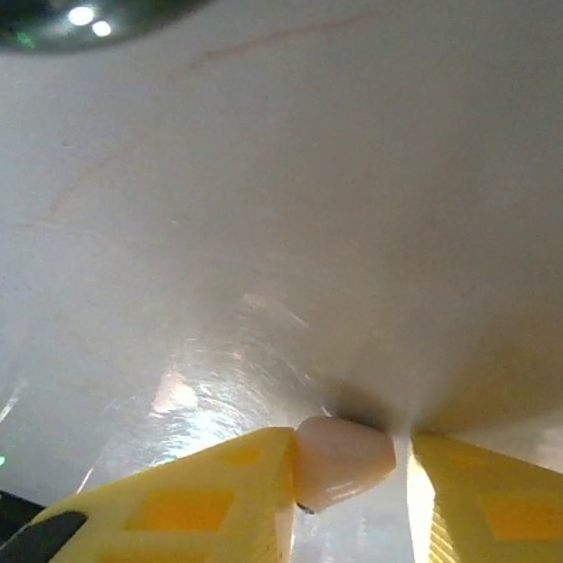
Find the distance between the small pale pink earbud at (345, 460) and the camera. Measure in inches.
about 3.2 inches
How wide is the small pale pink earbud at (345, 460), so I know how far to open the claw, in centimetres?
about 1.5 centimetres
